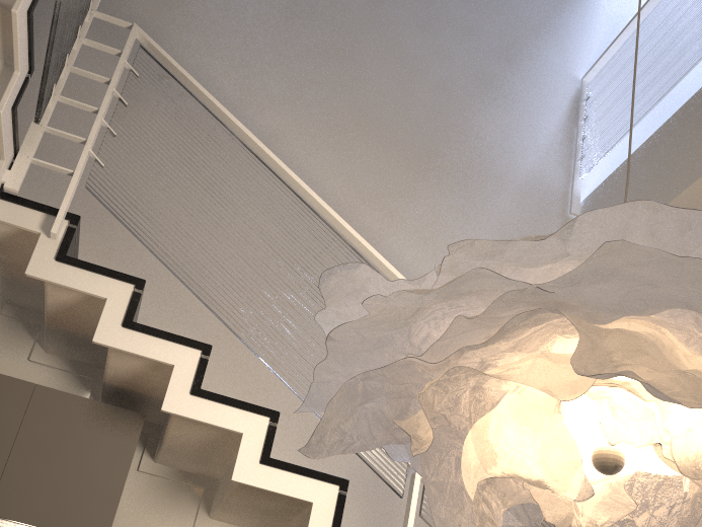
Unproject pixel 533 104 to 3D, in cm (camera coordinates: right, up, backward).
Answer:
(108, 94, -543)

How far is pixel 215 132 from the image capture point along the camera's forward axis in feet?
11.6

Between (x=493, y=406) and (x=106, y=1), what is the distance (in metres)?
3.91

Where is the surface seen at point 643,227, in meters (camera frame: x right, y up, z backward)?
(0.39, 0.05, -1.22)

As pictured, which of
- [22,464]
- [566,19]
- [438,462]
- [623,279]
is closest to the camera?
[623,279]

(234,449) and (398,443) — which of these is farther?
(234,449)

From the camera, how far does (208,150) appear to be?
3482 mm

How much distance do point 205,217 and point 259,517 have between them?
1.23m

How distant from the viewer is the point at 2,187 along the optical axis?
3.18m

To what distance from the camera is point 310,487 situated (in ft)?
10.0

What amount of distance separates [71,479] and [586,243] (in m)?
2.66

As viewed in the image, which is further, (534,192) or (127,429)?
(534,192)

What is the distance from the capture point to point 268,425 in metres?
3.11

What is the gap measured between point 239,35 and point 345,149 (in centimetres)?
88

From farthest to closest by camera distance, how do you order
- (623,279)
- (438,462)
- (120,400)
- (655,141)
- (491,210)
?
(491,210), (655,141), (120,400), (438,462), (623,279)

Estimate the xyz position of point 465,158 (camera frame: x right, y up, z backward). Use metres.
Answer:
(0.64, 0.59, -5.10)

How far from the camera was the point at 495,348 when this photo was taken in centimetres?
150

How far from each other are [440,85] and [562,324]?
13.1 feet

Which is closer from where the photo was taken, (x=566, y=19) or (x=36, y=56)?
(x=36, y=56)

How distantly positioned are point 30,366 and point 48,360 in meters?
0.08

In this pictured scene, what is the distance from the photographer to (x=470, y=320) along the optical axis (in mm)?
1430

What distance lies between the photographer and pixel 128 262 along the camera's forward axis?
13.8 ft

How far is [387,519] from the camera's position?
4028mm
